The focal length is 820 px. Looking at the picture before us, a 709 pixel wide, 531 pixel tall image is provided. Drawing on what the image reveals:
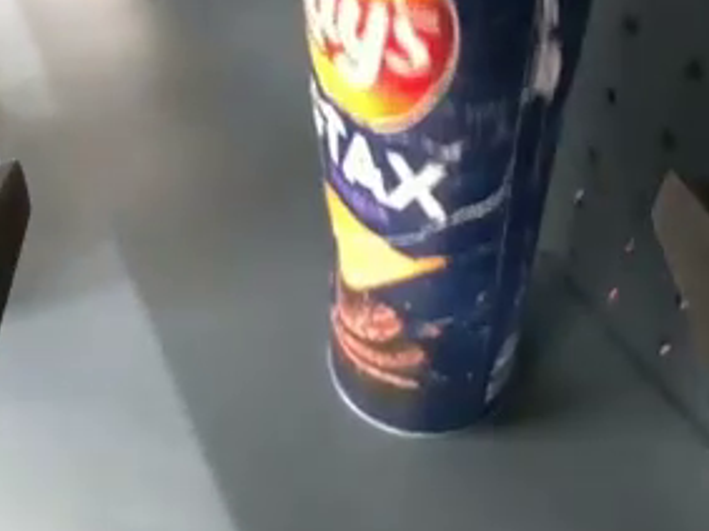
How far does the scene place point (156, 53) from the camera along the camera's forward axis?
1.487ft

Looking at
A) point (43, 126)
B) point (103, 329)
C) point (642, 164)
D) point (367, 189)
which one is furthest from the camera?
point (43, 126)

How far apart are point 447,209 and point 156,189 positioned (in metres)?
0.218

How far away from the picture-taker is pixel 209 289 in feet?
1.136

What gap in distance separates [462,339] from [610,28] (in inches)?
4.18

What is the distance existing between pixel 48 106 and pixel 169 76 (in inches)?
2.63

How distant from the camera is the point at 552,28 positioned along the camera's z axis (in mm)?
168

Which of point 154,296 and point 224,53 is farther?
point 224,53

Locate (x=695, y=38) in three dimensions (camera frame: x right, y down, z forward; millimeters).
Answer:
(94, -63, 231)

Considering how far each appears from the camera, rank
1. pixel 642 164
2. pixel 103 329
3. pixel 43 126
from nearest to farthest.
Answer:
1. pixel 642 164
2. pixel 103 329
3. pixel 43 126

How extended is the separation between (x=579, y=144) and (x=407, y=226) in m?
0.112

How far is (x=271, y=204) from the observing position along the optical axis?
37.5 centimetres

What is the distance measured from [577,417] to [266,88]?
23.0 centimetres

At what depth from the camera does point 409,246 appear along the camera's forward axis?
0.214 metres

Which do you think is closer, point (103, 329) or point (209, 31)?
point (103, 329)

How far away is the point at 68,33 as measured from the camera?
471 mm

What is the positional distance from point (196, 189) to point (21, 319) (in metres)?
0.099

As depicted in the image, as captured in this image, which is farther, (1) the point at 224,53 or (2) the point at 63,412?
(1) the point at 224,53

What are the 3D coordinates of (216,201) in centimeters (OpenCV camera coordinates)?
(-6.5, -3.0, 37.8)

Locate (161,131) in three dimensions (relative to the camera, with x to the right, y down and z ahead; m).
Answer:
(-0.099, -0.069, 0.411)

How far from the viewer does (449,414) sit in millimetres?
289

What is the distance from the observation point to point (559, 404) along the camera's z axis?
30.7 centimetres

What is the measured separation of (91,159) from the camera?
1.314 feet
